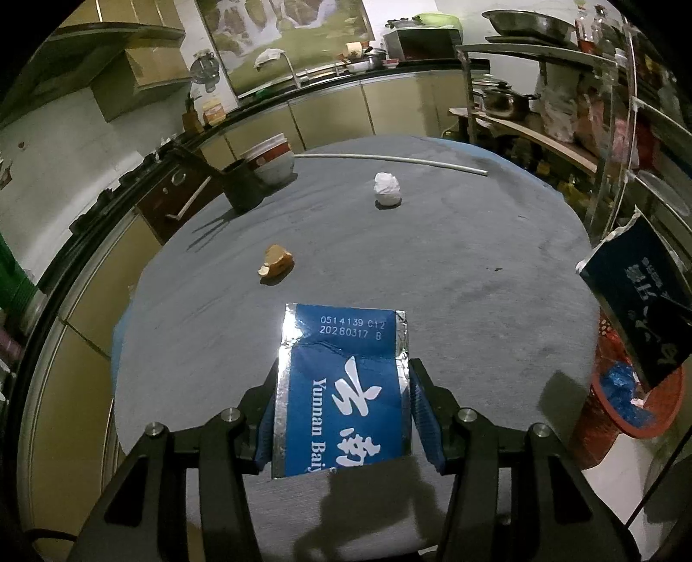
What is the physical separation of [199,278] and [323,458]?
0.422m

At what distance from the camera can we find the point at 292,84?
1465 millimetres

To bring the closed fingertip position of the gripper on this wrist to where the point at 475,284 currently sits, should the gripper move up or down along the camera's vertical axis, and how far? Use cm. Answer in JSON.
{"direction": "up", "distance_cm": 4.8}

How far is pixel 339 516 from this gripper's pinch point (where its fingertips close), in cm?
13.8

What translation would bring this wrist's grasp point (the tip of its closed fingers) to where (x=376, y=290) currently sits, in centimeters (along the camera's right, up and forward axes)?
(3.4, 4.1, 16.1)

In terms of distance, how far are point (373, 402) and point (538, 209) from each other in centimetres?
38.2

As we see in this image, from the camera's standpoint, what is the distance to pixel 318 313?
0.359 feet

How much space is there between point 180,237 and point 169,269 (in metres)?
0.141

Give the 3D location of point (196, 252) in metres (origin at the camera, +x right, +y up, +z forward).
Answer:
(-0.307, 0.090, 0.479)

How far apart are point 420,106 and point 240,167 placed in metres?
1.351

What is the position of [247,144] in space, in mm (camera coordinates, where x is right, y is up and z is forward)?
(-598, 925, 1342)

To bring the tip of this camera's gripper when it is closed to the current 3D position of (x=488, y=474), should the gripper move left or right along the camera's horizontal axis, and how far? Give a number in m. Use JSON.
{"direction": "right", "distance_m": 0.038}

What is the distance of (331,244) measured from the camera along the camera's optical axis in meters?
0.366

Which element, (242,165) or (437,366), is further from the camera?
(242,165)

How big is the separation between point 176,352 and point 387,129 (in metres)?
1.594

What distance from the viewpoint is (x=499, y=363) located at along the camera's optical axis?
20.0cm

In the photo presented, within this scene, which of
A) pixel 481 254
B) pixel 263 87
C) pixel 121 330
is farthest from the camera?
pixel 263 87

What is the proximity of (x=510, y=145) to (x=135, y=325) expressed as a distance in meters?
1.446

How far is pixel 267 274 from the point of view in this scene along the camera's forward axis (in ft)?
1.114

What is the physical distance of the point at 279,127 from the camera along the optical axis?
129.4 centimetres

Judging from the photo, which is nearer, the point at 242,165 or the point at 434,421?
the point at 434,421

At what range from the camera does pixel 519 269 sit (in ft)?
0.834

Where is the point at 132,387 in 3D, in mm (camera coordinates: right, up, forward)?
(-324, -139, 288)

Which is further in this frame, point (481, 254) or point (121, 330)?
point (121, 330)

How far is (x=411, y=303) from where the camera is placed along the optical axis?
26.8 centimetres

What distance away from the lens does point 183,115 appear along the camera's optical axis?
138.6cm

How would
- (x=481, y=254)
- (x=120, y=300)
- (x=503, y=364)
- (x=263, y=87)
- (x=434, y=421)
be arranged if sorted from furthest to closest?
(x=263, y=87) > (x=120, y=300) > (x=481, y=254) > (x=503, y=364) > (x=434, y=421)
